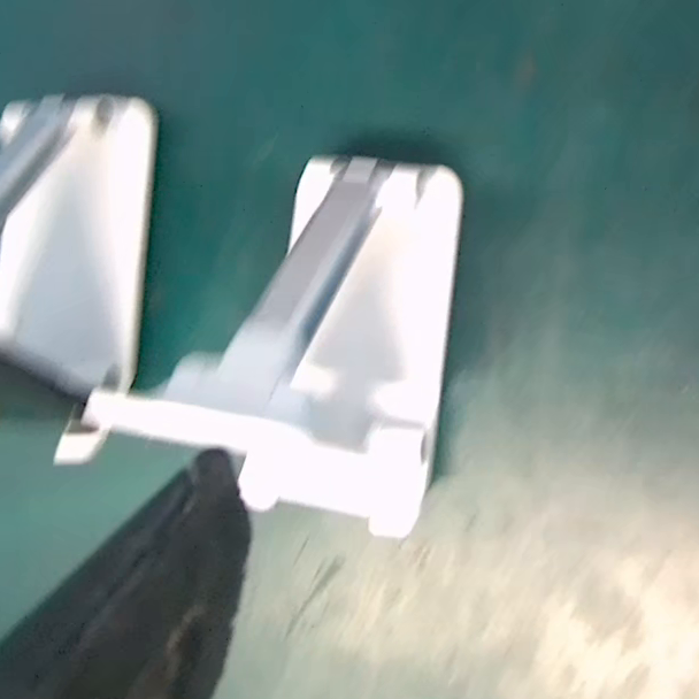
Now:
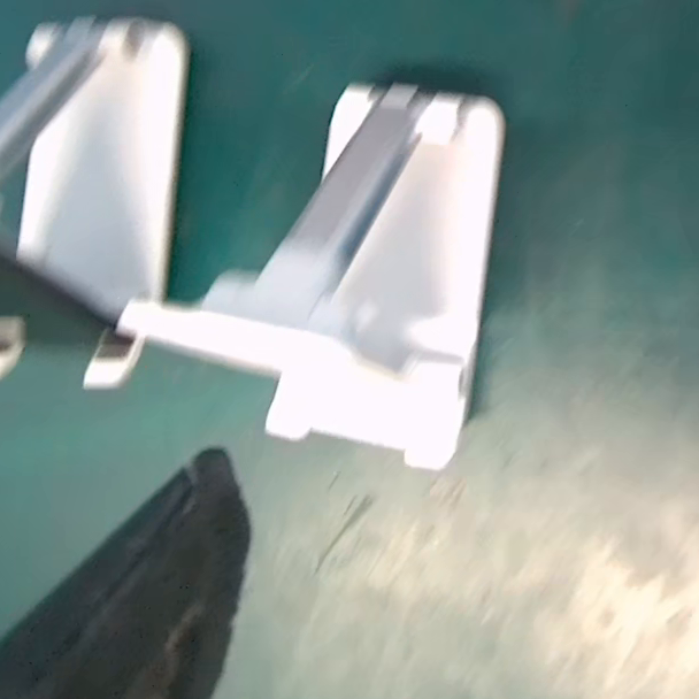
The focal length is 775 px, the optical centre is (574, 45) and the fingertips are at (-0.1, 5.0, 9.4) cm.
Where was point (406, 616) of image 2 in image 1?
[375, 679]
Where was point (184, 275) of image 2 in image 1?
[152, 349]
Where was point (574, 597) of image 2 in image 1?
[537, 654]
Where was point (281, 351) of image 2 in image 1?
[242, 432]
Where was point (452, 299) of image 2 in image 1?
[414, 365]
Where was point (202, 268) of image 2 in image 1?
[170, 341]
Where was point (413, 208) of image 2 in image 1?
[375, 277]
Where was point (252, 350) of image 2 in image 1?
[214, 432]
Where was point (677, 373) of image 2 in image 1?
[633, 431]
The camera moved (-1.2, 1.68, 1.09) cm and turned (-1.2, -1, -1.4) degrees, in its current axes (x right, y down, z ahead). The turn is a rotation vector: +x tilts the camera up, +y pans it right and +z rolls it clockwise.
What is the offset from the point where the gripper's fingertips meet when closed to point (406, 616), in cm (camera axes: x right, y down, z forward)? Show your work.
Same point in image 1: (375, 679)
Lens distortion: small, but non-square pixels can throw off triangulation
Depth ≈ 25.8 cm
Right of the camera ≈ -5.6 cm
Down from the camera ≈ 17.9 cm
Offset = (right, down, depth) - fingertips = (-5.6, 17.9, 25.8) - (-0.1, 5.0, 9.4) = (-5.5, 12.9, 16.4) cm
Between the fingers? no
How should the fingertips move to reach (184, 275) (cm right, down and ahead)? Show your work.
Same point in image 1: (152, 349)
Lens distortion: small, but non-square pixels can throw off triangulation
Depth ≈ 30.1 cm
Right of the camera ≈ -15.2 cm
Down from the camera ≈ 8.4 cm
Offset = (right, down, depth) - fingertips = (-15.2, 8.4, 30.1) - (-0.1, 5.0, 9.4) = (-15.1, 3.4, 20.7) cm
Between the fingers? no
